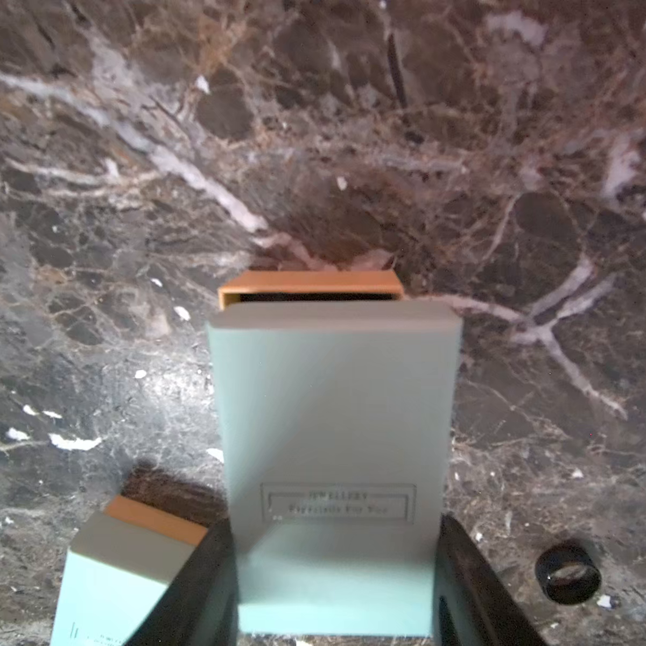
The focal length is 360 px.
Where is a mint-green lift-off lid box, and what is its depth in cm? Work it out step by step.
Pixel: (332, 378)
Opposite edges: (224, 466), (446, 468)
Apparent size = sqrt((446 - 224)^2 + (468 - 466)^2) = 222 px
Physical size ≈ 4.9 cm
Distance = focal length * physical size / apparent size = 360 * 4.9 / 222 = 7.9 cm
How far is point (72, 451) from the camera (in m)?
0.147
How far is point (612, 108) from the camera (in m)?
0.100
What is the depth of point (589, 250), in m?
0.112
